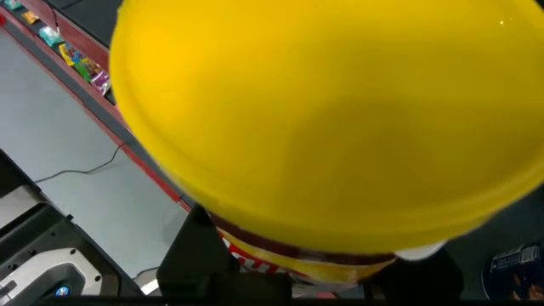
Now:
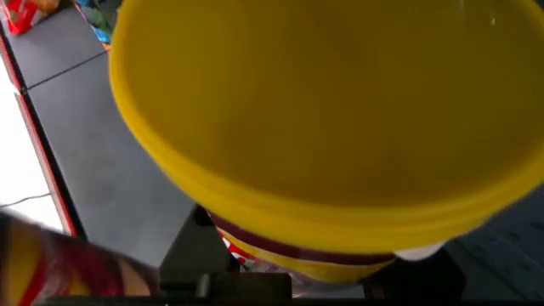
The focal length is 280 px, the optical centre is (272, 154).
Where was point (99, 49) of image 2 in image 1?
out of view
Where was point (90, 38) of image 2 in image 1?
out of view
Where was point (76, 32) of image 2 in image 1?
out of view
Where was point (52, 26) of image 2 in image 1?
out of view
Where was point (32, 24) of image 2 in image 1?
out of view
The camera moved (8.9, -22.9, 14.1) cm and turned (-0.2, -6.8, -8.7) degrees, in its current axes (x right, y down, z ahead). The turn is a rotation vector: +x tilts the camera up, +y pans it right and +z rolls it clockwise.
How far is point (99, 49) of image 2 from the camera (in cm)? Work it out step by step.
Match in image 1: out of view, so can't triangulate
Depth by eye ≈ 47.5 cm
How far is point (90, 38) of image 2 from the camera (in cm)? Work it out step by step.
Match in image 1: out of view, so can't triangulate
Depth by eye ≈ 49.6 cm
